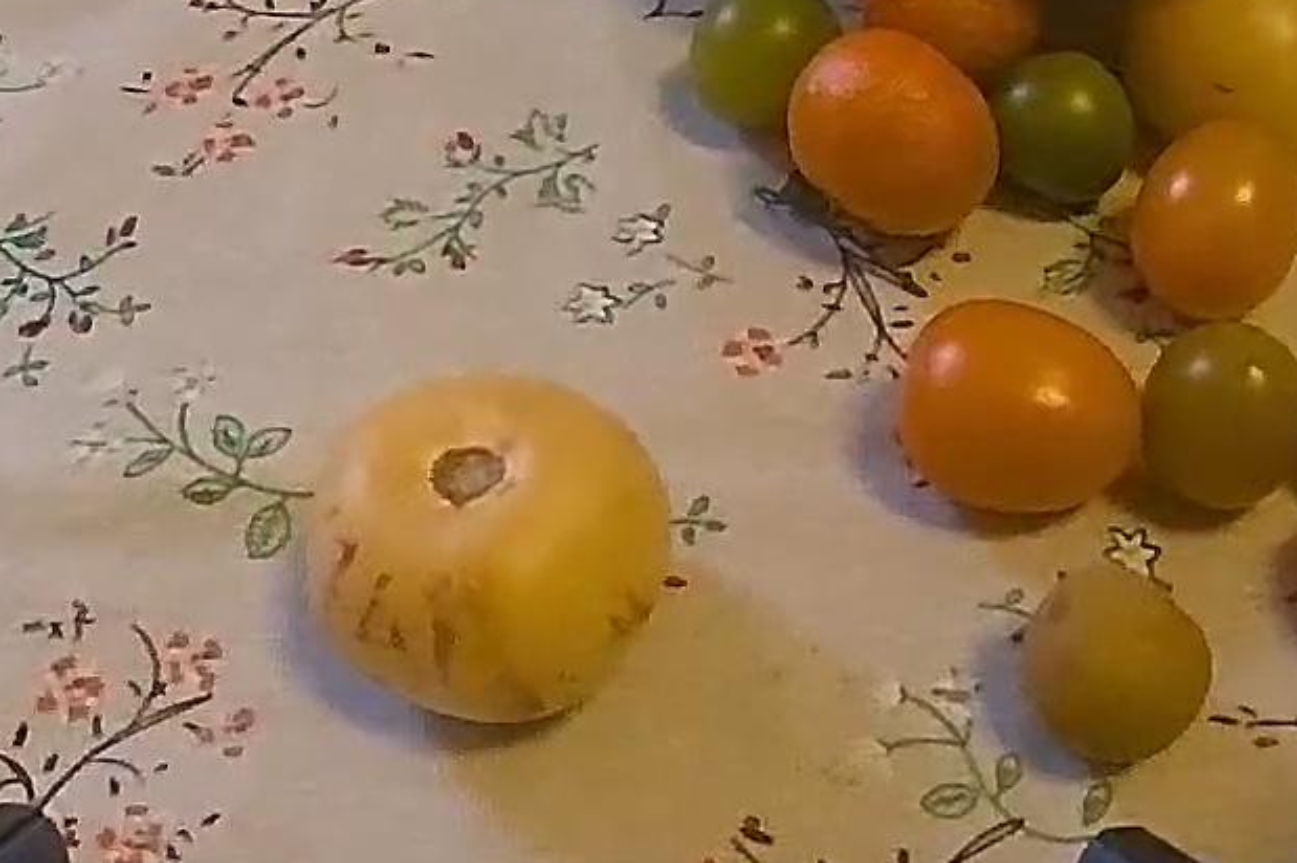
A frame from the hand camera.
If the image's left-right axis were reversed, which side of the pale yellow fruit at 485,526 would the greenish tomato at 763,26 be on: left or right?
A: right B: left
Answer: B: left
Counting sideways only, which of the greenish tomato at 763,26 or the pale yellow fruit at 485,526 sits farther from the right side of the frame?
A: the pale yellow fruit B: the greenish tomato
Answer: A: the pale yellow fruit
